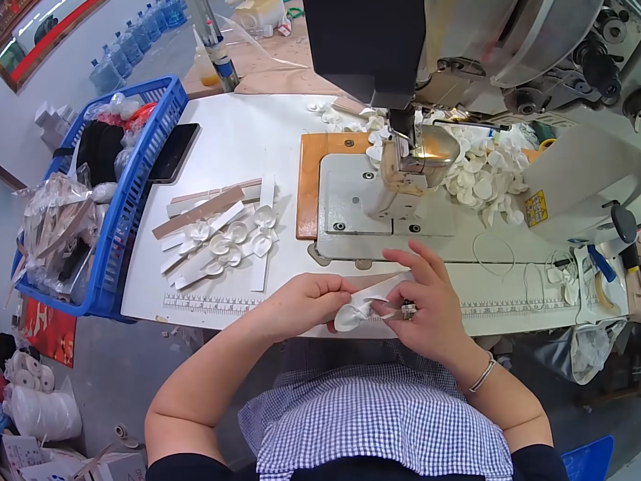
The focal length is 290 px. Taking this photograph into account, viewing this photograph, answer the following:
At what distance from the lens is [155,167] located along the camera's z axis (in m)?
0.516

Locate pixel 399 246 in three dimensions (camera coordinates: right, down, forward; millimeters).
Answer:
(118, 8, 418)

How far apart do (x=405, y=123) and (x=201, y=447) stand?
1.232 ft

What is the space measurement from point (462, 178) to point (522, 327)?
0.253m

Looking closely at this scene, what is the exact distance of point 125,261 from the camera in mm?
470

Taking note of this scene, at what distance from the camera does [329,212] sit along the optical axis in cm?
42.8

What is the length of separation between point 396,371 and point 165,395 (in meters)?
0.324

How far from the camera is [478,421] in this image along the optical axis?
0.694 feet

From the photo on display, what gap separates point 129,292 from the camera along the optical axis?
16.55 inches

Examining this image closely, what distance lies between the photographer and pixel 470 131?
0.446 m

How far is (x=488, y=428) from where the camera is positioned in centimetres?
20.3

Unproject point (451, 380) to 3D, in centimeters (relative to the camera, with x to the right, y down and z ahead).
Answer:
(16.7, 17.6, 30.3)

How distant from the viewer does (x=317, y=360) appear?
1.629 feet

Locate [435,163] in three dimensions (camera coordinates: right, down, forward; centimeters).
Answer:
(11.3, -7.8, 26.1)

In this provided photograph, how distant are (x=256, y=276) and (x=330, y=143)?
25.2 centimetres

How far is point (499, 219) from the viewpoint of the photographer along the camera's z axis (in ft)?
1.344

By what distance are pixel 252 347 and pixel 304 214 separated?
227 millimetres

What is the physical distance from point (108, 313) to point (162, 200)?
247 millimetres
